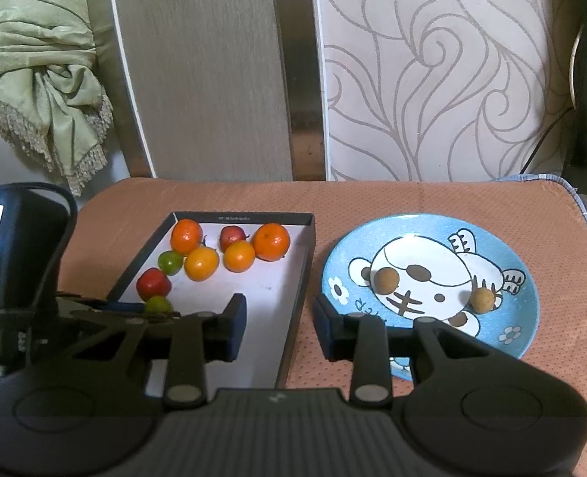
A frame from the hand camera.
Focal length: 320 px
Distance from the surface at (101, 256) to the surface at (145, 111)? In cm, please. 28.8 centimeters.
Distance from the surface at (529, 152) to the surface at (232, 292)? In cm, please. 59.9 centimeters.
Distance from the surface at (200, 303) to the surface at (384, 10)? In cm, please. 49.4 centimeters.
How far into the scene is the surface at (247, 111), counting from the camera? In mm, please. 487 millimeters.
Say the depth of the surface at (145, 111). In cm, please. 50.6 centimeters.
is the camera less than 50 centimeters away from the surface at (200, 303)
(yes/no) Yes.
